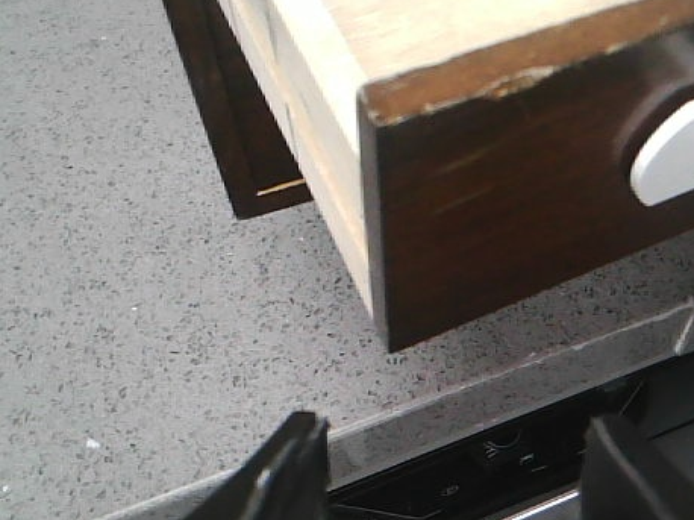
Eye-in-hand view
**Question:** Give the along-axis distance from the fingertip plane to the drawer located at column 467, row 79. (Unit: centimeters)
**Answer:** 2.9 cm

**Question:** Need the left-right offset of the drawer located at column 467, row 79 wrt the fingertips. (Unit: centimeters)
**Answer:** right: 0.2 cm

